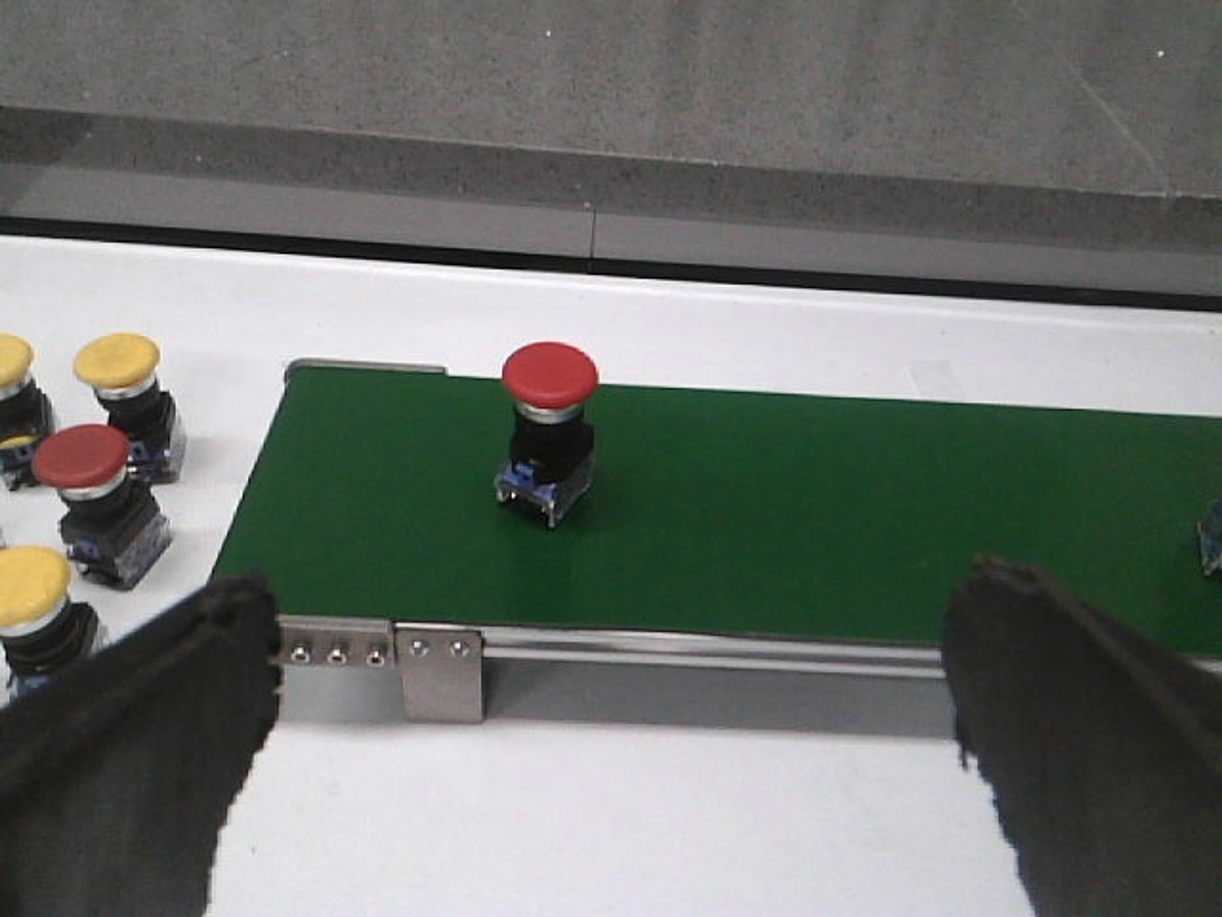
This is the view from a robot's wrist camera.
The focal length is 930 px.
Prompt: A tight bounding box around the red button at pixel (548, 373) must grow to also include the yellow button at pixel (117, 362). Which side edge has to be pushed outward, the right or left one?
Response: left

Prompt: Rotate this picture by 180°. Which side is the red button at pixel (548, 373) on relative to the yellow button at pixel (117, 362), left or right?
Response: left

